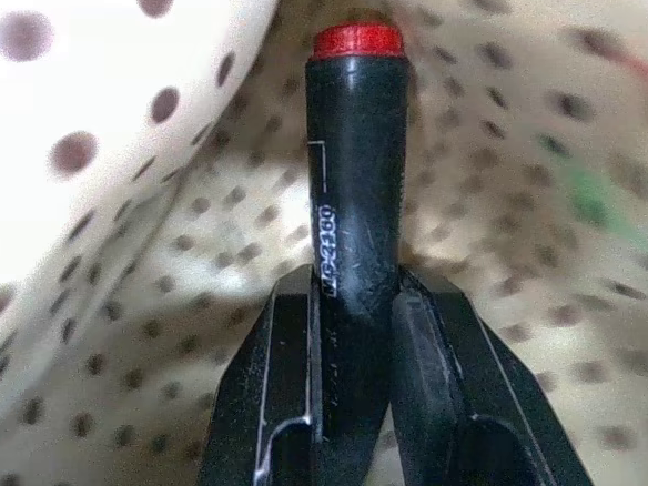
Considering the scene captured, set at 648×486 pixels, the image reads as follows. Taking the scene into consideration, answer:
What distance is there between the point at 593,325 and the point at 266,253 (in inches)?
3.05

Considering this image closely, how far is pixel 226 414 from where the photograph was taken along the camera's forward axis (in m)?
0.063

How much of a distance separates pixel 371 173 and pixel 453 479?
0.052m

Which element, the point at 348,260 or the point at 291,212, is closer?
the point at 348,260

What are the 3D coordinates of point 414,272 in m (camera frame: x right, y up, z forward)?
(0.019, -0.006, 0.092)

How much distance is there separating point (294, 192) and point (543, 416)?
0.077 meters

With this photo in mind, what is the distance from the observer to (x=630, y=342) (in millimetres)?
90

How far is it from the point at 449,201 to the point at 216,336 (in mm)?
68

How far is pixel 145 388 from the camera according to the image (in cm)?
10.3

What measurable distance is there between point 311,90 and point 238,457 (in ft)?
0.203

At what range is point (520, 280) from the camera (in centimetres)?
10.5

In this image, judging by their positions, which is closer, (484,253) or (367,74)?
(367,74)

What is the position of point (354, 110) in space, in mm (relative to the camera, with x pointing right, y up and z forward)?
(5, 24, 78)

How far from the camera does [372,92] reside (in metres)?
0.077

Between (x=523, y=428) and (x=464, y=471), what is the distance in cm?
1.1

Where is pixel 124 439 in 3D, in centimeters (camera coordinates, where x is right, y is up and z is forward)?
(-4.6, -4.5, 9.9)

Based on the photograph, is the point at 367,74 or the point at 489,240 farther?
the point at 489,240

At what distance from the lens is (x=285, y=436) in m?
0.059

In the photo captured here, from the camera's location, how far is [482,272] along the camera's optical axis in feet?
0.360

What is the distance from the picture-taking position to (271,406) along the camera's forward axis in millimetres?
62

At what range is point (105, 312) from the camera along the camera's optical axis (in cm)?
10.0
